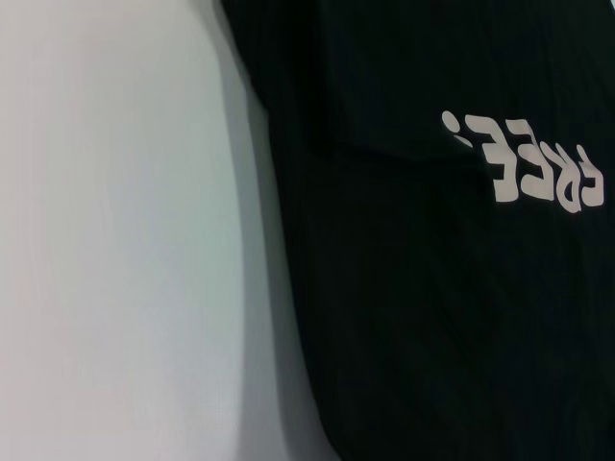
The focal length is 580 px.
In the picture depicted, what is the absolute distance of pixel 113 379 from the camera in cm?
16.4

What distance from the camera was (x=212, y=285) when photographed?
0.636 ft

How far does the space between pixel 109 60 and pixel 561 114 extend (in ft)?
1.08

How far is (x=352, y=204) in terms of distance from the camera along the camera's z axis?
0.24m

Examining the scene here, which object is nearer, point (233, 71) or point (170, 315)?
point (170, 315)

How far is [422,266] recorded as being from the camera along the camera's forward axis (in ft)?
0.84

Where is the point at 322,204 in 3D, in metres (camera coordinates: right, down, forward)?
(0.009, -0.012, 0.230)

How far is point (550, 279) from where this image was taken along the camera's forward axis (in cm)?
32.7

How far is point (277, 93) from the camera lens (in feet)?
0.77

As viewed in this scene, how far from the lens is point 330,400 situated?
0.20 meters

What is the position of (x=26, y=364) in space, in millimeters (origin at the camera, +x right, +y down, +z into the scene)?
(-70, 33, 151)

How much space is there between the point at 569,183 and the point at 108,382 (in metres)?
0.33

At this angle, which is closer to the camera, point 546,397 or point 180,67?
point 180,67

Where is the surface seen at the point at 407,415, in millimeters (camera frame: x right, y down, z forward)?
(41, 69, 223)

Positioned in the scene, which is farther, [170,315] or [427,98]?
[427,98]

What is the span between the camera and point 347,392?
20.9cm

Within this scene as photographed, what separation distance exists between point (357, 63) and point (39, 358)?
0.636 ft

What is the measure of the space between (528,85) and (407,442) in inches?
10.81

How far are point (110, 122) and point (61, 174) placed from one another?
1.02 inches

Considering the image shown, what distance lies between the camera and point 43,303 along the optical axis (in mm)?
159

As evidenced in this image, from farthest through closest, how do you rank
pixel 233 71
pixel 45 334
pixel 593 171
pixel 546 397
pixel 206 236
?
pixel 593 171 > pixel 546 397 > pixel 233 71 > pixel 206 236 > pixel 45 334

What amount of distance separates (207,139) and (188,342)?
0.244 feet

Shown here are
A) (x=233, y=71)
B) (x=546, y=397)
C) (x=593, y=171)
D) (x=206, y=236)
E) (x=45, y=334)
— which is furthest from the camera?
(x=593, y=171)
